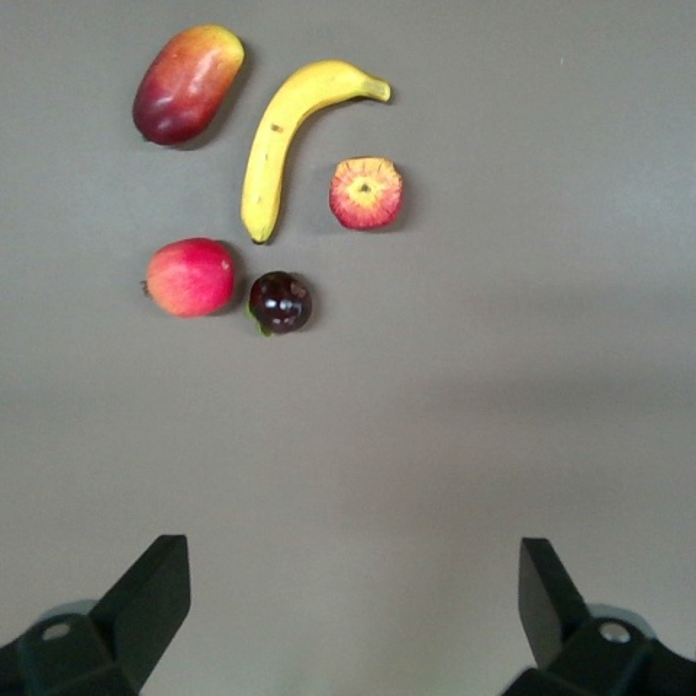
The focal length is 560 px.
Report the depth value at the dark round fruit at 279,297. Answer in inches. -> 20.7 in
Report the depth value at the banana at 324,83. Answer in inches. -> 19.8 in
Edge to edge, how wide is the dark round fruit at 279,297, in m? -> 0.058 m
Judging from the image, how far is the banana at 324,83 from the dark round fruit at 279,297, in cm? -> 19.8 cm
